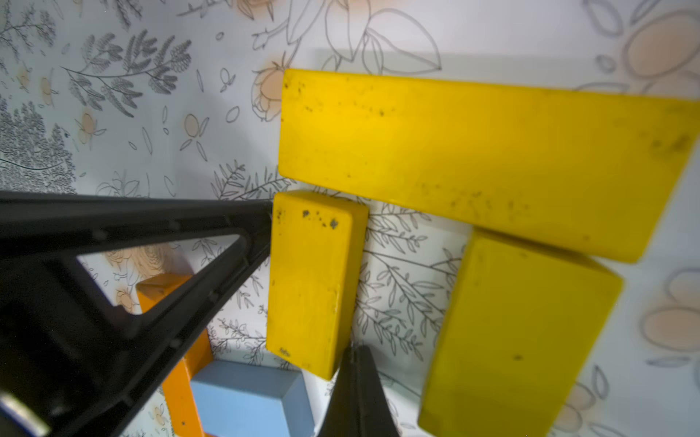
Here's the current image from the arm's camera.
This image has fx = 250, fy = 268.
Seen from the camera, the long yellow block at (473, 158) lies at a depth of 5.9 centimetres.
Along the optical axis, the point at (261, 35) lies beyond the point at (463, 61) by 2.3 centimetres.
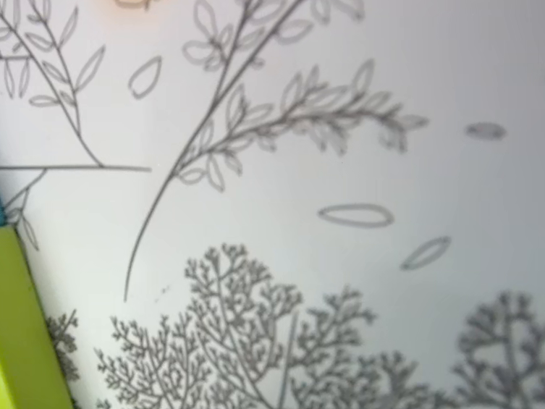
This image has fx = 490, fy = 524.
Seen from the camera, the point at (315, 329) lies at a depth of 7.4 centimetres.
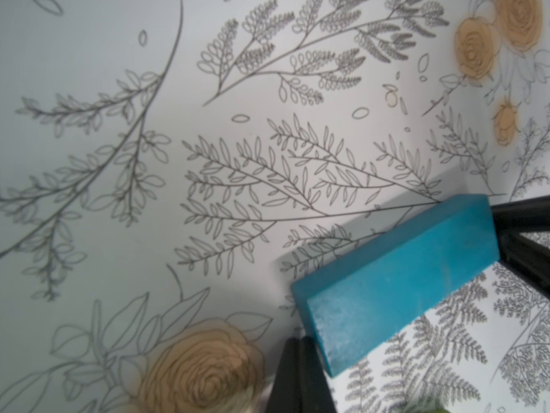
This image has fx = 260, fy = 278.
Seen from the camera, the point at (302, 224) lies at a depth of 9.7 centimetres.
